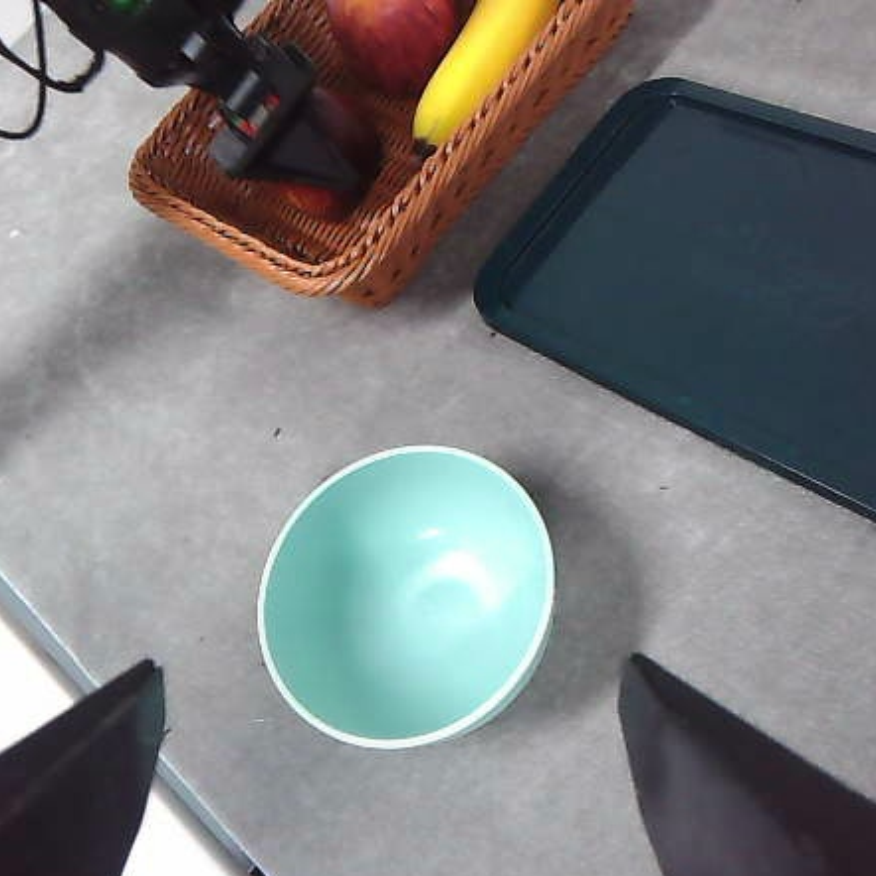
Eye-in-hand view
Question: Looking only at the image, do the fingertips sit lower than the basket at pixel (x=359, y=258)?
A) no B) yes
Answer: B)

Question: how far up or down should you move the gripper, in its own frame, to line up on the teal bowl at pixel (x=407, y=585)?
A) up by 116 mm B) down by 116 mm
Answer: B)

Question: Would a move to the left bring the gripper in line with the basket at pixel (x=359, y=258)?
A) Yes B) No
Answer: A)

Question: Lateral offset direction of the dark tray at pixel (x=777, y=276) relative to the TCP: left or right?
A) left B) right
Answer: B)

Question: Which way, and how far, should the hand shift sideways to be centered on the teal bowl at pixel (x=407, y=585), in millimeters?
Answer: Right by 7 mm.

